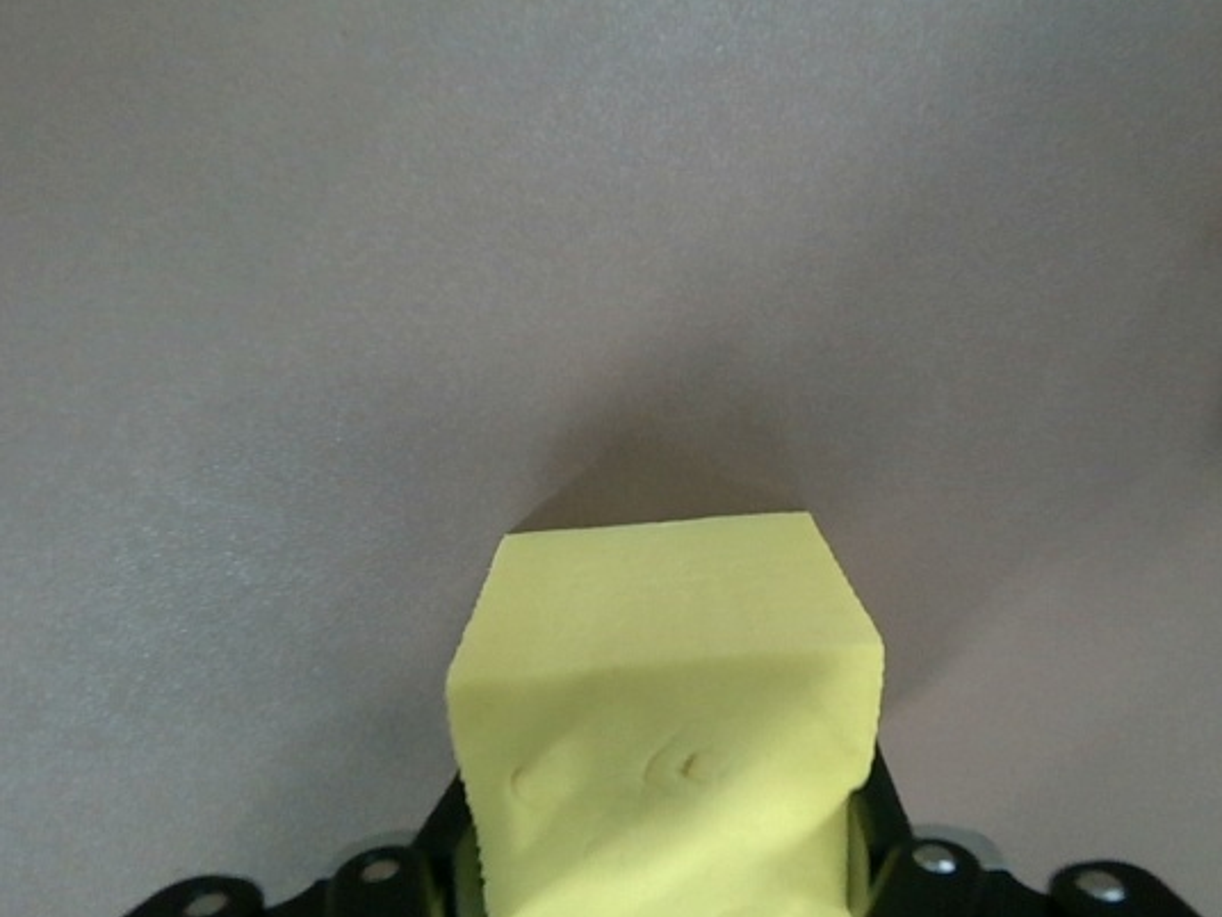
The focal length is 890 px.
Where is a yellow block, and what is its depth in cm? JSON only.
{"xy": [666, 687], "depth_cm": 12.3}
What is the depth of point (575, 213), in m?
0.163
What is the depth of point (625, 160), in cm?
16.2
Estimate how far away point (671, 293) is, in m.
0.169
